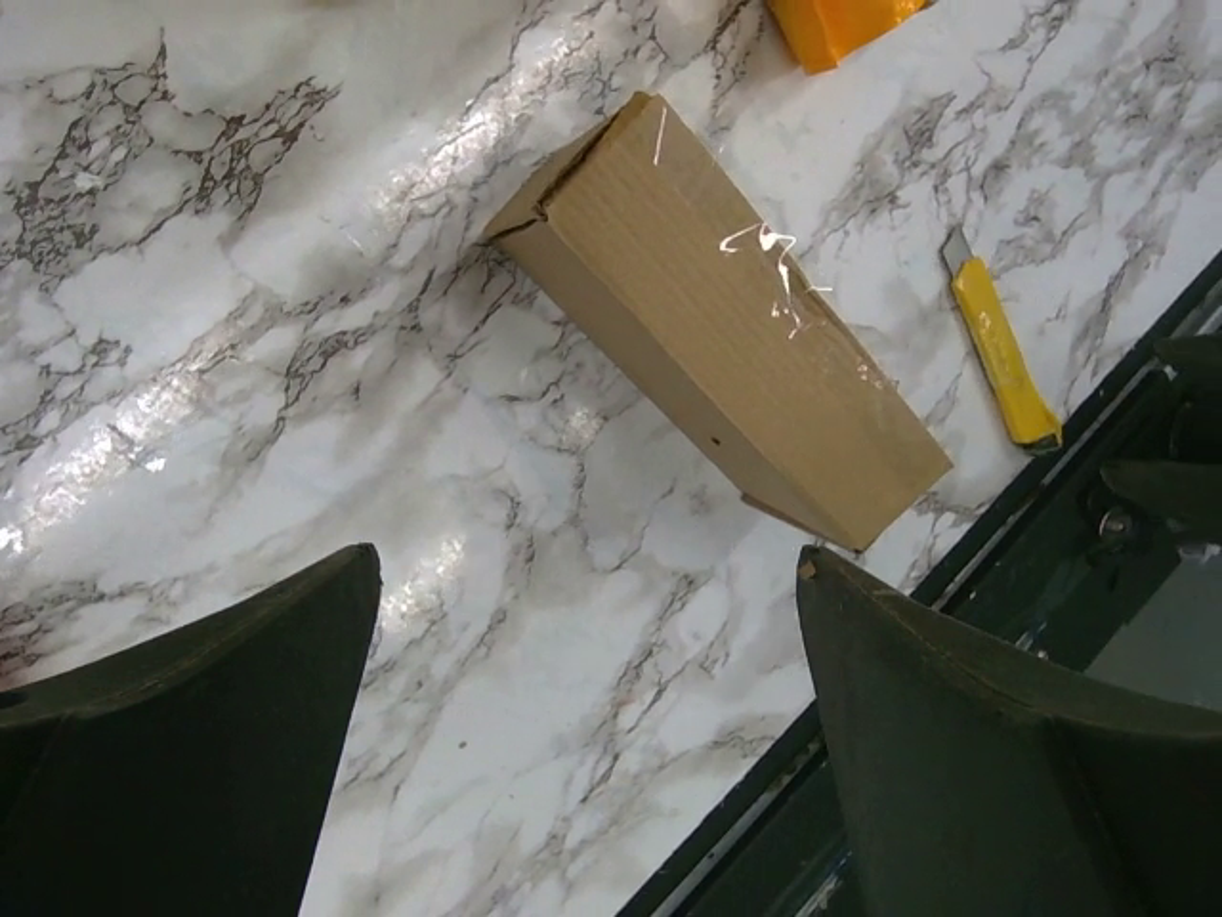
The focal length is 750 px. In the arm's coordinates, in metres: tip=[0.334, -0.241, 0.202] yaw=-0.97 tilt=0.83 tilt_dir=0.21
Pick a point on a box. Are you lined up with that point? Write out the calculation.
Box: at (631, 228)
Going straight down, the gripper lands at: (434, 462)
Gap right in the image: about 0.047 m
Gap up in the image: about 0.081 m
Image right, in the arm's axes = (cos(yaw), sin(yaw)) = (cos(-0.97), sin(-0.97)) = (0.565, -0.825)
Image up, in the arm's axes = (-sin(yaw), cos(yaw)) = (0.825, 0.565)
Move = gap right * image right + gap up * image up = 0.047 * (0.565, -0.825) + 0.081 * (0.825, 0.565) = (0.093, 0.007) m
New position = tip + move = (0.334, -0.241) + (0.093, 0.007) = (0.427, -0.234) m
Length of the move = sqrt(0.093^2 + 0.007^2) = 0.093 m
Lined up (within 0.02 m)? 0.093 >= 0.02, so no
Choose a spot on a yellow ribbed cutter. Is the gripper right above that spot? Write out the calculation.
Yellow ribbed cutter: at (1033, 425)
Going straight down, the gripper lands at: (434, 462)
Gap right in the image: about 0.343 m
Gap up in the image: about 0.006 m
Image right, in the arm's axes = (cos(yaw), sin(yaw)) = (cos(-0.97), sin(-0.97)) = (0.565, -0.825)
Image up, in the arm's axes = (-sin(yaw), cos(yaw)) = (0.825, 0.565)
Move = gap right * image right + gap up * image up = 0.343 * (0.565, -0.825) + 0.006 * (0.825, 0.565) = (0.199, -0.280) m
New position = tip + move = (0.334, -0.241) + (0.199, -0.280) = (0.533, -0.521) m
Length of the move = sqrt(0.199^2 + (-0.280)^2) = 0.344 m
Lined up (within 0.02 m)? 0.344 >= 0.02, so no
